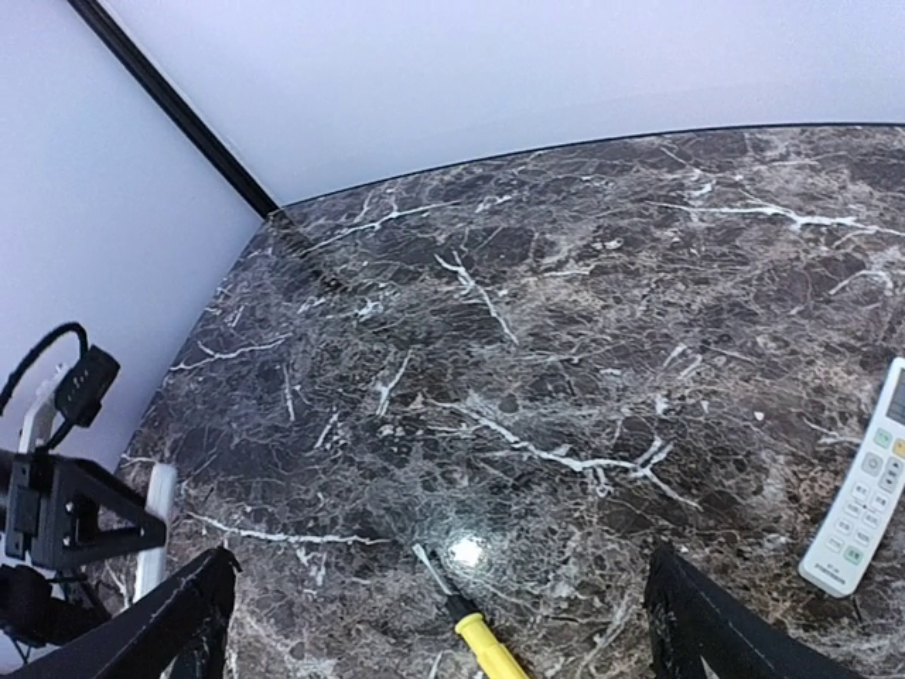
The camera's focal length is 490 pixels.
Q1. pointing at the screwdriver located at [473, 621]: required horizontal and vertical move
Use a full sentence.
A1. The horizontal and vertical correction to target the screwdriver located at [473, 621] is 2.0 cm right and 18.0 cm down.

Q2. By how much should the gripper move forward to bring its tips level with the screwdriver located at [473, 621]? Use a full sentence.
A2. The remaining forward travel before the fingers are even with the screwdriver located at [473, 621] is 10.0 cm.

